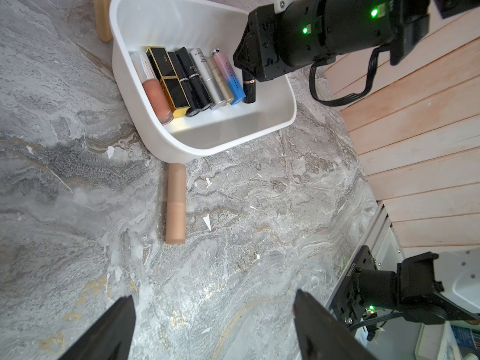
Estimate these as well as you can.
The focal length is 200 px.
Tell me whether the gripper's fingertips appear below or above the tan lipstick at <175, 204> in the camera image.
below
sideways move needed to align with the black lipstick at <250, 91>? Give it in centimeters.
right: 5.5 centimeters
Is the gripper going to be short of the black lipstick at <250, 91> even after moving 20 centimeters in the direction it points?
yes
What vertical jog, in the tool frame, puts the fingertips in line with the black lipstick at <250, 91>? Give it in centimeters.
up: 6.9 centimeters
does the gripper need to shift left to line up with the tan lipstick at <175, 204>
yes
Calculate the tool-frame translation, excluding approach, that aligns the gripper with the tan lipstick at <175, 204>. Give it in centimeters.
left: 4.0 centimeters; down: 2.4 centimeters
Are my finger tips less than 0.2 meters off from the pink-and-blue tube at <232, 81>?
no
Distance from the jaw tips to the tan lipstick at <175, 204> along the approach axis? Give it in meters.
about 0.119 meters
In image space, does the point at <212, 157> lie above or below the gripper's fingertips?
above
